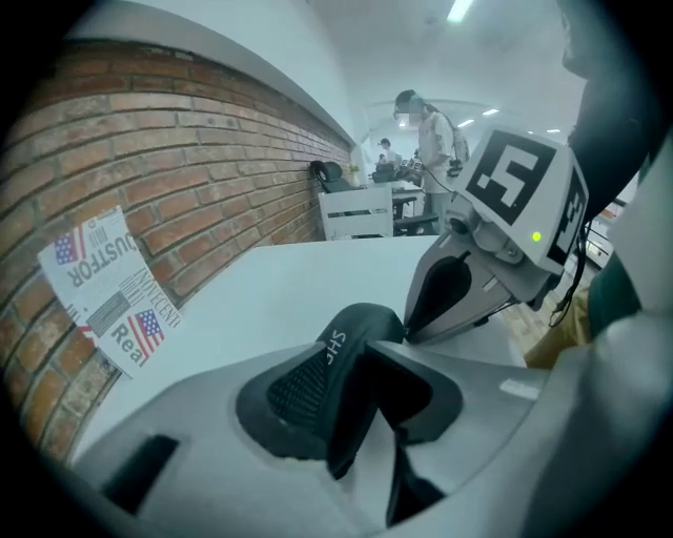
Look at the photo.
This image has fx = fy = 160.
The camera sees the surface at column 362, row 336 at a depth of 11 cm.
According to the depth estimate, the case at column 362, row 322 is 12 cm from the camera.
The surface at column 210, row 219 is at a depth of 36 cm.
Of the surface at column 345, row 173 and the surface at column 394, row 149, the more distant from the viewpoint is the surface at column 394, row 149.
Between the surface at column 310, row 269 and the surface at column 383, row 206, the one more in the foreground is the surface at column 310, row 269.
